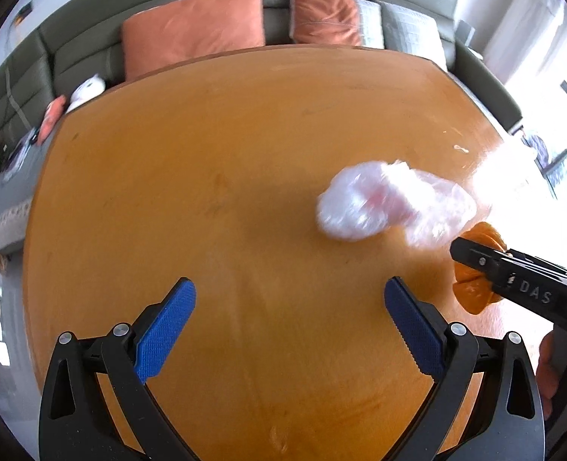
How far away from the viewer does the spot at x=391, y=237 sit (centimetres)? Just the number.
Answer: 17.6
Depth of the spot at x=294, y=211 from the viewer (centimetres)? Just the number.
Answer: 17.9
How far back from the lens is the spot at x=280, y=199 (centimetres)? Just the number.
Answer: 18.2
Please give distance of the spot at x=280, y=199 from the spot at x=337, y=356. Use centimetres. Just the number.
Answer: 12.5
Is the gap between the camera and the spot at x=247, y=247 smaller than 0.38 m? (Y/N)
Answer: Y.
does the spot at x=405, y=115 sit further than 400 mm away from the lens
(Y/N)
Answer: N.
